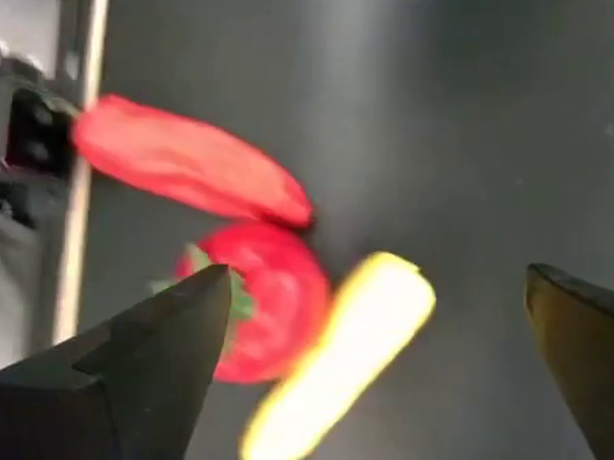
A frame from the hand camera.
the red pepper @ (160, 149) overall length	119 mm
